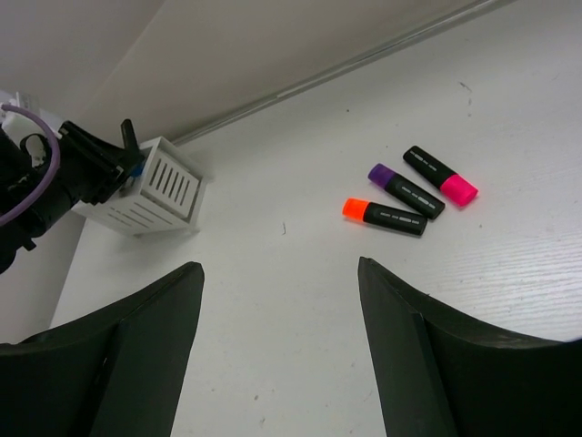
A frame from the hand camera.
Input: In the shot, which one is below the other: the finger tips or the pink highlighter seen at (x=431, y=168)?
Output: The finger tips appear below the pink highlighter seen at (x=431, y=168) in the shot.
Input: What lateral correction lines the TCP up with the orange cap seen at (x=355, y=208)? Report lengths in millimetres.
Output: Looks like 85 mm right.
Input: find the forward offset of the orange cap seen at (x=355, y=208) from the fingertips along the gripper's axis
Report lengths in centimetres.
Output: Close to 22.3 cm.
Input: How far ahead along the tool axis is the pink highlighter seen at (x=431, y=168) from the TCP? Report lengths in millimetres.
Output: Close to 239 mm.
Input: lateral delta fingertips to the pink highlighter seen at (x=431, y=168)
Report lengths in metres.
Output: Something like 0.171 m right.
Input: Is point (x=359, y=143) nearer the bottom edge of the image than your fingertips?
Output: No.
